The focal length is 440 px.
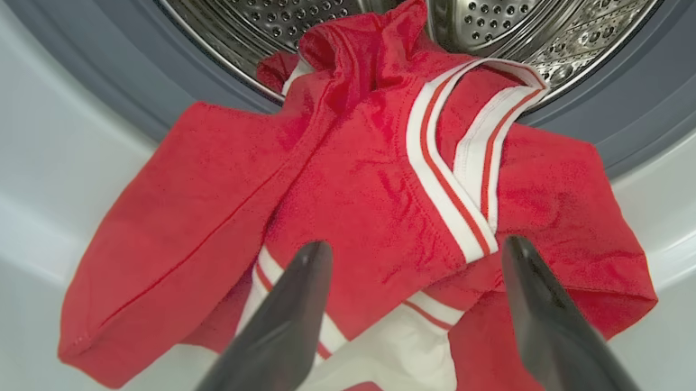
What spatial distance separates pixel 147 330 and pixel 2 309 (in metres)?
0.071

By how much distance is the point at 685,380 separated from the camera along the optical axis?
0.930 ft

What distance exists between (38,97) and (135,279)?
0.076 metres

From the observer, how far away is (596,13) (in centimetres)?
43.4

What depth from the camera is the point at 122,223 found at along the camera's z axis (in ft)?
0.619

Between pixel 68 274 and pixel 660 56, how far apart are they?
30.0 cm

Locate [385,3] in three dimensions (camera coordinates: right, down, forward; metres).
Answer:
(0.042, -0.228, 0.510)

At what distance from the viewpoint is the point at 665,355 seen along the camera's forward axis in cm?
26.0

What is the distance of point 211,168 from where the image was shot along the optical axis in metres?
0.180

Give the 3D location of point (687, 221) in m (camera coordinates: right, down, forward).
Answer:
(0.176, 0.014, 0.204)

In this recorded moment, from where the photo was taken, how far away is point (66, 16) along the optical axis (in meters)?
0.166

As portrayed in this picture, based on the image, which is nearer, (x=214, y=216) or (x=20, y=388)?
(x=214, y=216)

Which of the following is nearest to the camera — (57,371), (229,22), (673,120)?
(673,120)

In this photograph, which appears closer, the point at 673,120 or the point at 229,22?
the point at 673,120

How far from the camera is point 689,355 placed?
0.263 meters

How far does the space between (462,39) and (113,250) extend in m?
0.467

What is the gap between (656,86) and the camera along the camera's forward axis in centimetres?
18.7

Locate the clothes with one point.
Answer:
(358, 220)
